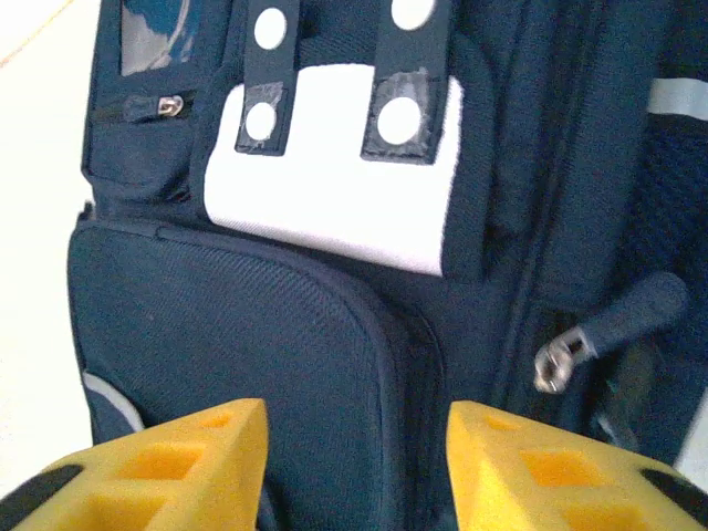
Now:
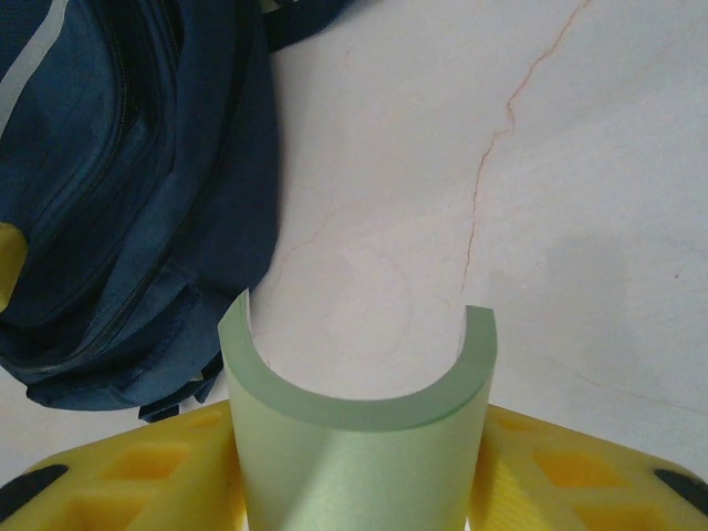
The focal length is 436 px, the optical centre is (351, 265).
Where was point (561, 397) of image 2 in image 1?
out of view
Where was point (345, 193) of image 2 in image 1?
out of view
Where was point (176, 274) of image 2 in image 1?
out of view
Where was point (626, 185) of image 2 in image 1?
out of view
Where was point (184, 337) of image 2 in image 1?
out of view
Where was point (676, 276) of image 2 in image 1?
out of view
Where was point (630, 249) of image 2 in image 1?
out of view
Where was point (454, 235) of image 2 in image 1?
out of view
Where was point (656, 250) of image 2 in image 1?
out of view
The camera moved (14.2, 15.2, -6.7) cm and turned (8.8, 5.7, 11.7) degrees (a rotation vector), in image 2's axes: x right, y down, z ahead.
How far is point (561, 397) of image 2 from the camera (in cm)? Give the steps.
Match in image 1: out of view, so can't triangulate
Depth by eye ≈ 18.3 cm
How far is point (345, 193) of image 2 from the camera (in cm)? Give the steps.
Match in image 1: out of view, so can't triangulate
Depth by eye ≈ 23.0 cm
